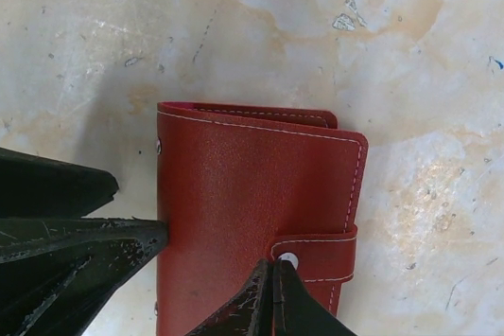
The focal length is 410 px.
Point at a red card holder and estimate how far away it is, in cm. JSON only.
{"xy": [262, 167], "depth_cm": 14.4}
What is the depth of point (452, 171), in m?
0.161
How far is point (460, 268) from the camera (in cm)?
17.1
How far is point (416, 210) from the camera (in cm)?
16.7
